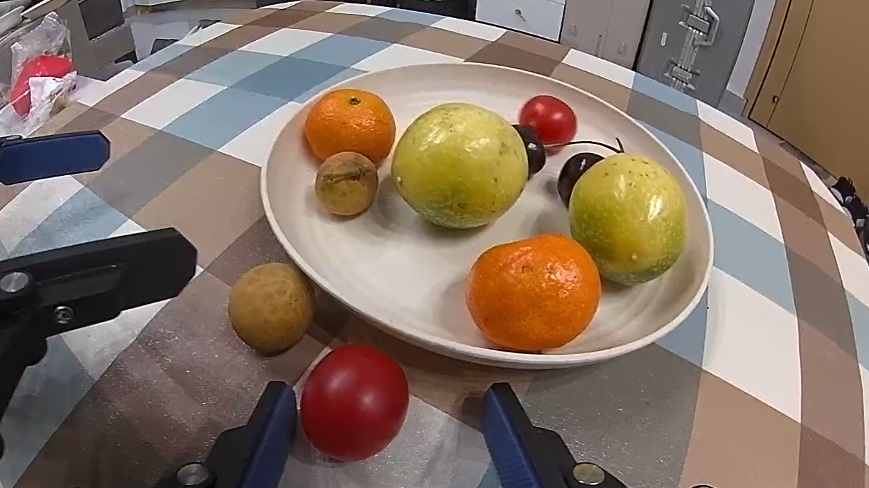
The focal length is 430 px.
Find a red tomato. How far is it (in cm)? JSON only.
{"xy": [357, 392], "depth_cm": 11.3}
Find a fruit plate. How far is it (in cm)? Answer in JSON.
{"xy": [392, 267], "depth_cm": 17.5}
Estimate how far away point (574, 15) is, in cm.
132.5
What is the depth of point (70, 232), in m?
0.201
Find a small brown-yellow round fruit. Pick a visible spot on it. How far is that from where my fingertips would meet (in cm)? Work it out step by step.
Where the fingertips would meet: at (391, 406), depth: about 12.9 cm
Small brown-yellow round fruit: at (272, 295), depth: about 13.7 cm
Ahead = object depth - fingertip depth = 13.7 - 12.9 = 0.8 cm
Right of the fingertips: about -3.9 cm
Down from the fingertips: about -3.4 cm
Total distance = sqrt(ahead^2 + right^2 + down^2) = sqrt(0.8^2 + (-3.9)^2 + (-3.4)^2) = 5.2 cm
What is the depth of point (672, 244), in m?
0.136
